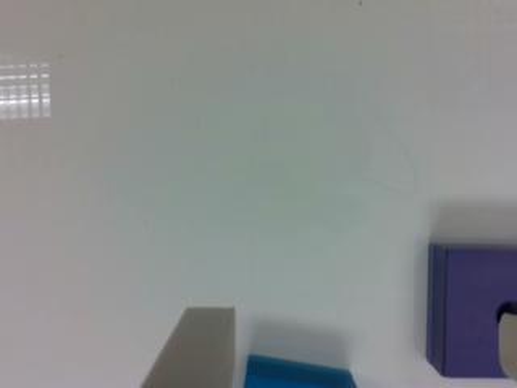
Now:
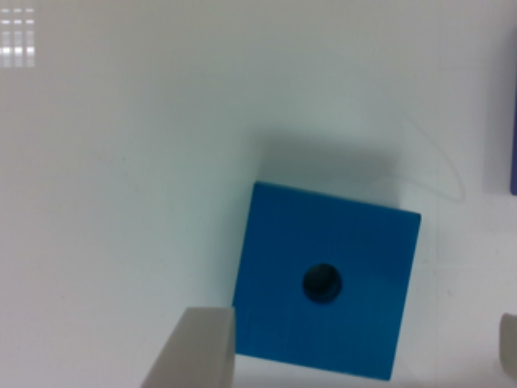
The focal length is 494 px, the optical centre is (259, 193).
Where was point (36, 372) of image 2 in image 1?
out of view
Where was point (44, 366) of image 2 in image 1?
out of view
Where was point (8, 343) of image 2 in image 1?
out of view
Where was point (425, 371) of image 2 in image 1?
out of view
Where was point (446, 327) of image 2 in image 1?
out of view
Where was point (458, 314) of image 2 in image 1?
out of view
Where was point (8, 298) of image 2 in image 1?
out of view
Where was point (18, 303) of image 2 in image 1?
out of view
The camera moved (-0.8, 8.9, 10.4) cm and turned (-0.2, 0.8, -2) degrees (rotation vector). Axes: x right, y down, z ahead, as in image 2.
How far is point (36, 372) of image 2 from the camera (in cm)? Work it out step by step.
Same point in image 1: out of view, so can't triangulate
Estimated depth ~ 24.4 cm
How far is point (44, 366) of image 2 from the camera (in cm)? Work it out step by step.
Same point in image 1: out of view, so can't triangulate
Estimated depth ~ 24.3 cm
